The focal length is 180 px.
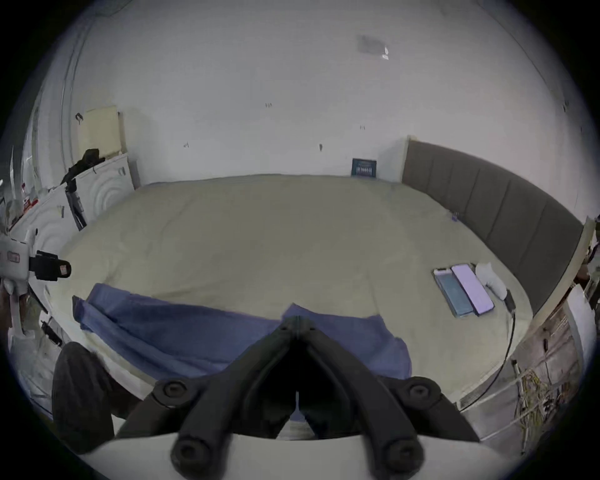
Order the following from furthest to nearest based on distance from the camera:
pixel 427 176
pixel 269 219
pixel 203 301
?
pixel 427 176 → pixel 269 219 → pixel 203 301

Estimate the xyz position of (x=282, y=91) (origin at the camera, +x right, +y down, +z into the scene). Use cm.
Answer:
(-10.5, -91.8, 84.5)

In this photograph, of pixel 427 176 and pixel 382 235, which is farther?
pixel 427 176

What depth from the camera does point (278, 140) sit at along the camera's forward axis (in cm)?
102.6

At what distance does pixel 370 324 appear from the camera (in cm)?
27.2

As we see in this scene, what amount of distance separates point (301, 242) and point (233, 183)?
2.247 feet

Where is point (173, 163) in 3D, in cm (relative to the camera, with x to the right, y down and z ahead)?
(-97.5, -59.5, 106.8)

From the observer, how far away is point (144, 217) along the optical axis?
584 mm

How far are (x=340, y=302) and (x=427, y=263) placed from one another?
28.1cm

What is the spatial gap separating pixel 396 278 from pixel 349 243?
0.16 meters

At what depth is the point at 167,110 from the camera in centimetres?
82.6

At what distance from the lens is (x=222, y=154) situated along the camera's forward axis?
106.1cm

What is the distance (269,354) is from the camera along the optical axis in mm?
68

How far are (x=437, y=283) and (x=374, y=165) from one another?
3.315ft

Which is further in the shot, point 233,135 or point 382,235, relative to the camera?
point 233,135

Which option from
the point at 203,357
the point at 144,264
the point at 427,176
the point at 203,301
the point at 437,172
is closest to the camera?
the point at 203,357

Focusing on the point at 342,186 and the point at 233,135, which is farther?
the point at 233,135

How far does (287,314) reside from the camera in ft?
0.96

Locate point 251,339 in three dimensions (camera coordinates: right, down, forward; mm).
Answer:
(-75, 153, 240)

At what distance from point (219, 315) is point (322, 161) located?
3.612 ft

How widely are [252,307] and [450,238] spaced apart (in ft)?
2.10

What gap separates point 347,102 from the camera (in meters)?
0.88

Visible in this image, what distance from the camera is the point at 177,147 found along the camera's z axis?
3.280ft
